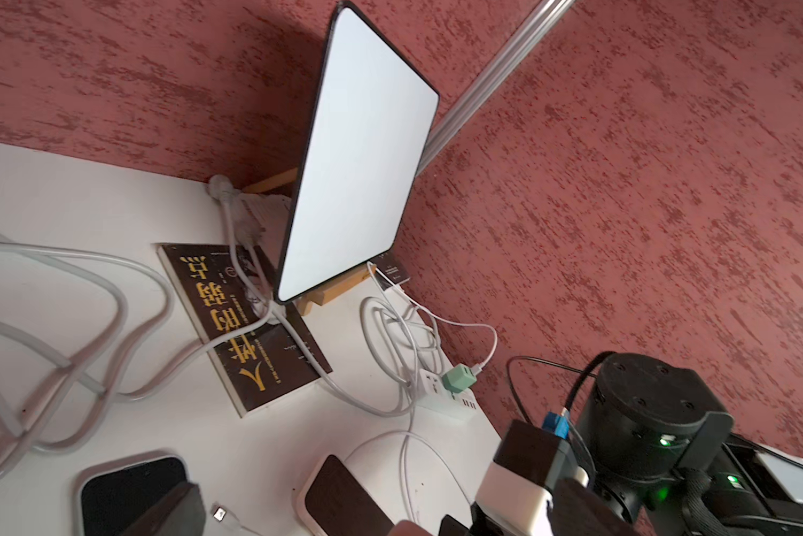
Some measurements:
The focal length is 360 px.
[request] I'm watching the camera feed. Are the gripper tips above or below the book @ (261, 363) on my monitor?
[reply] Below
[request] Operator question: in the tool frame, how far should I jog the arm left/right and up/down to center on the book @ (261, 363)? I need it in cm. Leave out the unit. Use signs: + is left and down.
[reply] [13.2, 16.5]
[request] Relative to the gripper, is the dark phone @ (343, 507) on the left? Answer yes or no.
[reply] Yes
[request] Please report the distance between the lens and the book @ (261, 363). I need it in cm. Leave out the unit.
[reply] 41.2
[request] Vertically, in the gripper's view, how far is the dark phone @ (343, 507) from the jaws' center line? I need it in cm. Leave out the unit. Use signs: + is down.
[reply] 27.0
